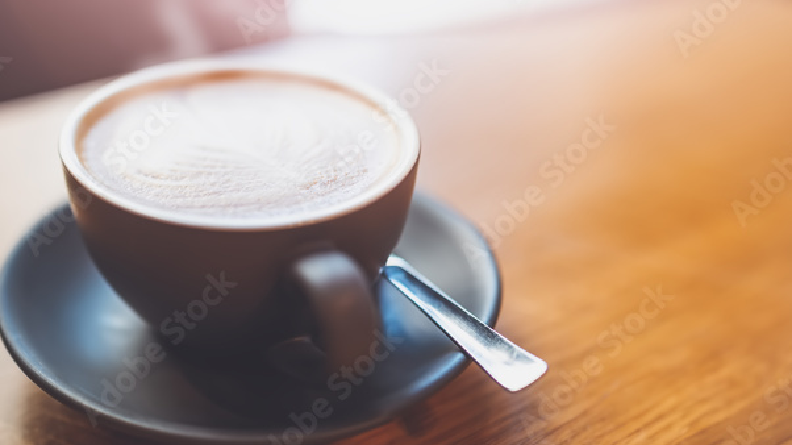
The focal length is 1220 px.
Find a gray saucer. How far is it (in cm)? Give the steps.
Location: (240, 389)
Endpoints: (11, 349), (496, 317)
Size in pixels = sqrt((496 - 11)^2 + (349 - 317)^2) = 486 px
Real size ≈ 13.9 cm
Depth = focal length * real size / size in pixels = 1220 * 13.9 / 486 = 34.9 cm
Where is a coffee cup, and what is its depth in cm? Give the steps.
Location: (241, 200)
Endpoints: (65, 166), (399, 232)
Size in pixels = sqrt((399 - 65)^2 + (232 - 166)^2) = 340 px
Real size ≈ 9.6 cm
Depth = focal length * real size / size in pixels = 1220 * 9.6 / 340 = 34.4 cm
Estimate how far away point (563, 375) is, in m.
0.383
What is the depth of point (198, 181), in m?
0.349
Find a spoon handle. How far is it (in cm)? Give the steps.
Location: (467, 329)
Endpoints: (387, 265), (533, 382)
Size in pixels = sqrt((533 - 387)^2 + (382 - 265)^2) = 187 px
Real size ≈ 5.2 cm
Depth = focal length * real size / size in pixels = 1220 * 5.2 / 187 = 33.9 cm
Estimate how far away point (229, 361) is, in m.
0.355
